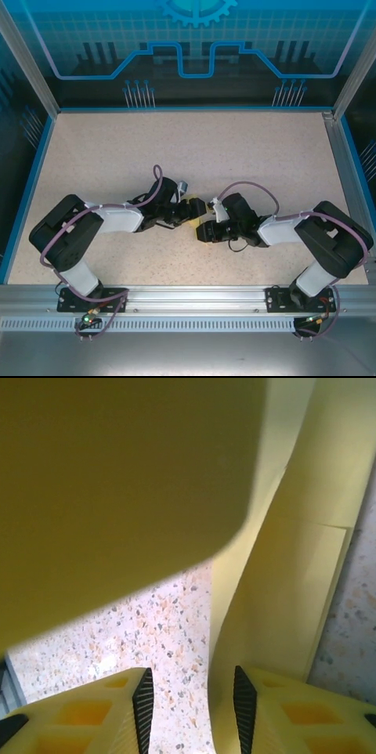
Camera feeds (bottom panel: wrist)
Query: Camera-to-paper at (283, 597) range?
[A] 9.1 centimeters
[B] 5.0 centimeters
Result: [A] 9.1 centimeters
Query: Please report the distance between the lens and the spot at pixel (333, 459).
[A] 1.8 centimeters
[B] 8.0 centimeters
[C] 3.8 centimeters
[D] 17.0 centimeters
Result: [B] 8.0 centimeters
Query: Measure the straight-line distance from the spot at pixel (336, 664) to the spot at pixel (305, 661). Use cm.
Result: 0.9 centimeters.
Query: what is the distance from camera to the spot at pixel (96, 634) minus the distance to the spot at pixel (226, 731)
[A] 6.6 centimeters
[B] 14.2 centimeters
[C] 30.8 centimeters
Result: [A] 6.6 centimeters
